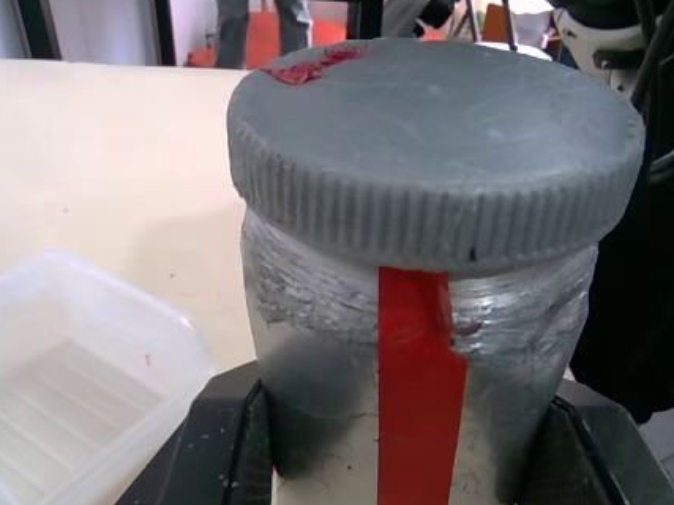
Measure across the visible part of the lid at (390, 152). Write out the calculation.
Actual size ~ 4.3 cm
Endpoints: (229, 141), (637, 169)
Size in pixels = sqrt((637 - 229)**2 + (169 - 141)**2) = 409 px
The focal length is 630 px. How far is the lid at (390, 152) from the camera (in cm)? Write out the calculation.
Depth = focal length * actual size / size in pixels = 630 * 4.3 / 409 = 6.6 cm
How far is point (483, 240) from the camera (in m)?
0.060
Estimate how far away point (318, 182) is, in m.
0.059
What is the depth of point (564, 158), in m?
0.062
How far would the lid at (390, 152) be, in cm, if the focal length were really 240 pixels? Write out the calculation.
Depth = focal length * actual size / size in pixels = 240 * 4.3 / 409 = 2.5 cm
